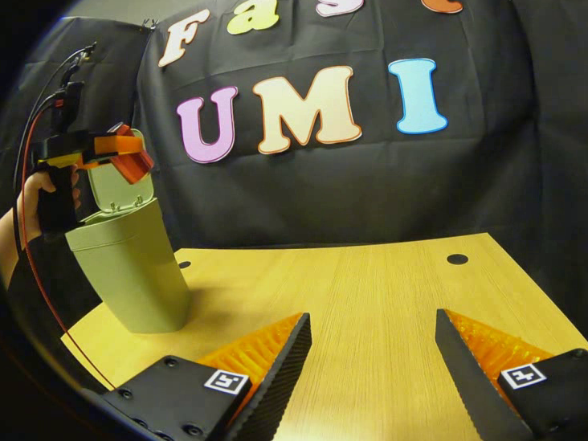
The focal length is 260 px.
**Question:** Please compute the straight-line distance between the point at (160,117) and the point at (325,186).
A. 448 millimeters
B. 853 millimeters
C. 3090 millimeters
D. 1623 millimeters
**Answer:** B. 853 millimeters

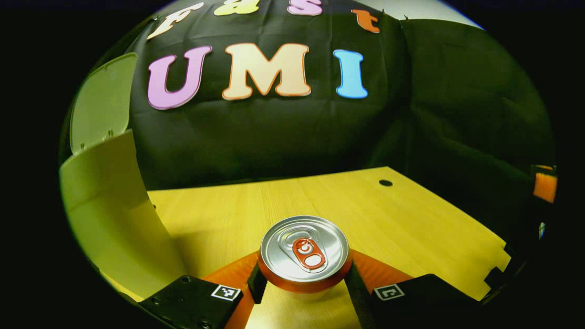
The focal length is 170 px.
**Question:** Please compute the straight-line distance between the point at (232,264) and the point at (416,64).
A. 656 millimeters
B. 1032 millimeters
**Answer:** B. 1032 millimeters

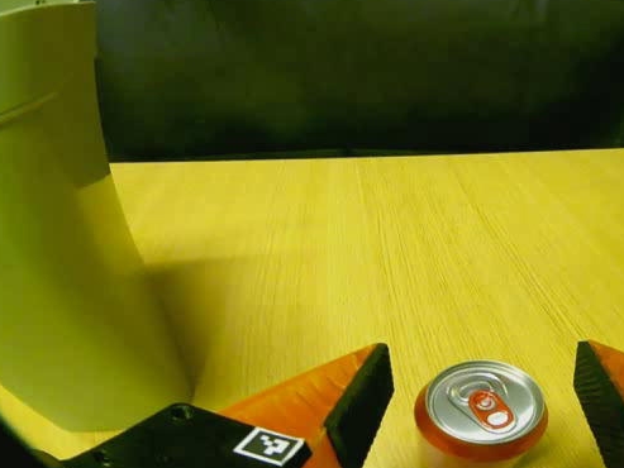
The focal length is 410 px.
**Question:** Please compute the straight-line distance between the point at (600,390) and the point at (405,3).
A. 636 millimeters
B. 356 millimeters
C. 1139 millimeters
**Answer:** A. 636 millimeters

